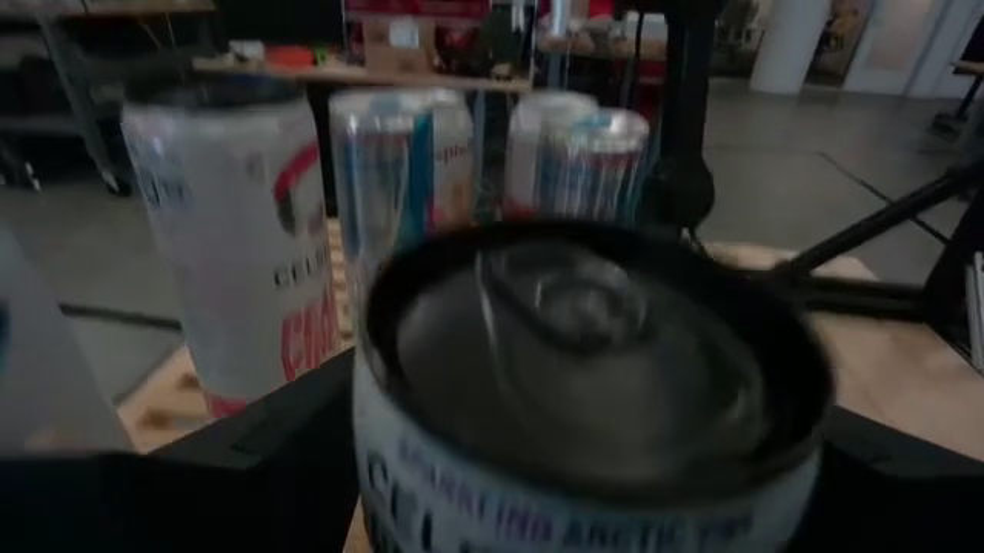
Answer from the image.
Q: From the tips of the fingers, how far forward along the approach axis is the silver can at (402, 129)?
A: 0.150 m
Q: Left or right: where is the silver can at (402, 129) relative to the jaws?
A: left
